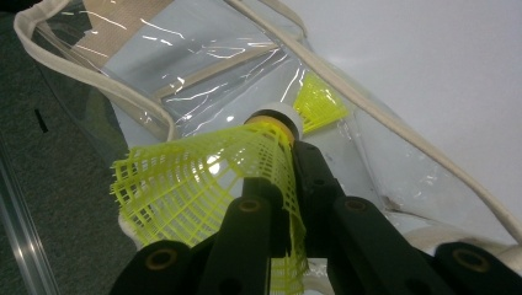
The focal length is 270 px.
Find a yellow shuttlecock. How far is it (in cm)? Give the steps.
Position in the image: (319, 107)
Edges: (305, 75), (327, 123)
Size in the image = √((327 - 305)² + (123 - 75)²) = 53 px
Actual size ≈ 6.5 cm
Distance from the camera = focal length · actual size / size in the image = 270 · 6.5 / 53 = 33.1 cm
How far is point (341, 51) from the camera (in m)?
0.337
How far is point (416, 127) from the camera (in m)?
0.329
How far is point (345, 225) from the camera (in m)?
0.066
